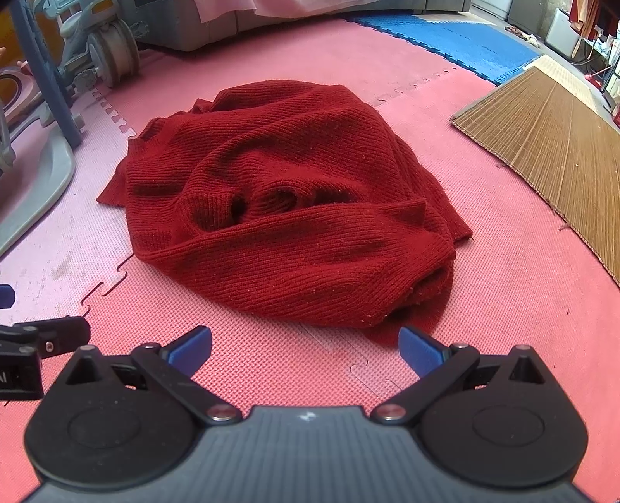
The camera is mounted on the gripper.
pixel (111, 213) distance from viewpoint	37.8 centimeters
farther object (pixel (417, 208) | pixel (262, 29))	pixel (262, 29)
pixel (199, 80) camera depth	57.7 centimeters
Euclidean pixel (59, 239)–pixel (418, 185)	57.5 centimeters
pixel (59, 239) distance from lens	35.7 centimeters
